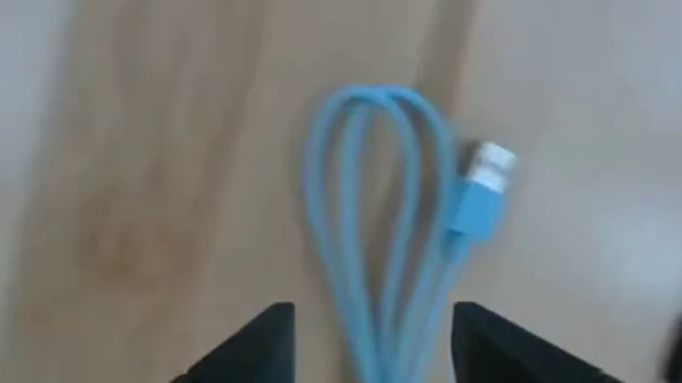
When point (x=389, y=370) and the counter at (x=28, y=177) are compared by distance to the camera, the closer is the counter at (x=28, y=177).
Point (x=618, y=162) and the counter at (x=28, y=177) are 6.8 in apart.
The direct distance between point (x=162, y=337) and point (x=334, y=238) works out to 2.2 in.
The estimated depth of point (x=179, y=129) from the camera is 5.7 in.
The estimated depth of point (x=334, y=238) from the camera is 6.3 in.
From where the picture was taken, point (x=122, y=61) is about 5.5 in away.
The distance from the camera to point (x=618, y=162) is 7.2 in.
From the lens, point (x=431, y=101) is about 6.4 in away.
